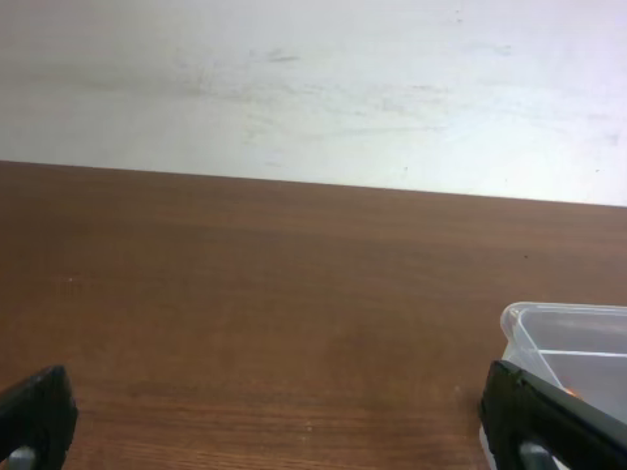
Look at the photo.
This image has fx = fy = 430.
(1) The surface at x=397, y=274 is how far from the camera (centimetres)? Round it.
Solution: 45 cm
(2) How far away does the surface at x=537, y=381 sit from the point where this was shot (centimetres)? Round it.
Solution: 8 cm
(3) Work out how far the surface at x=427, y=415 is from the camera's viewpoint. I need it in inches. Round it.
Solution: 12 in
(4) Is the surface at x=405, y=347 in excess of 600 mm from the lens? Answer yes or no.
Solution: no
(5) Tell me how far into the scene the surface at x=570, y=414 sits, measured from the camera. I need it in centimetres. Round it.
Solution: 7 cm
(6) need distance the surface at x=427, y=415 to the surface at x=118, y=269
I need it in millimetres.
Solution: 307 mm
